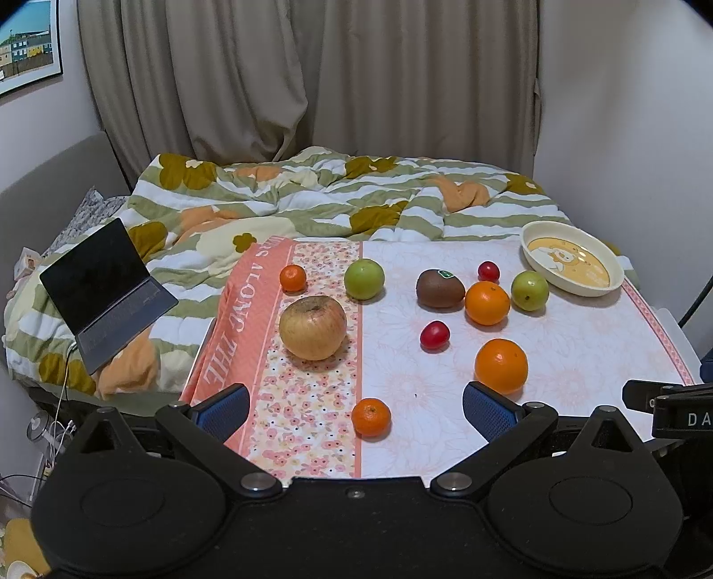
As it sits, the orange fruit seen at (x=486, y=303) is 42 millimeters tall.
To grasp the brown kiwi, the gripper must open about 62 millimeters.
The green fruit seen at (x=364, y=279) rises 44 millimeters from the tabletop.
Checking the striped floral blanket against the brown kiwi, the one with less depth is the brown kiwi.
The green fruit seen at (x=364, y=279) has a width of 54 millimeters.
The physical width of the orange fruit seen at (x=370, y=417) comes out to 35 millimeters.
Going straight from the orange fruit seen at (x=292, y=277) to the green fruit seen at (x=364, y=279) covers 96 millimeters.
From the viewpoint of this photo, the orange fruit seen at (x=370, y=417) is 284 millimeters away.
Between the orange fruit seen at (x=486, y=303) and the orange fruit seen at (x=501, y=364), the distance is 96 millimeters.
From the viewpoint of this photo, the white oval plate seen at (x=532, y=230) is 520 millimeters away.
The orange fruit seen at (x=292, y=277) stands 30 millimeters high.
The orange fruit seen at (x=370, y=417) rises 27 millimeters from the tabletop.
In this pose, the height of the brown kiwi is 39 millimeters.
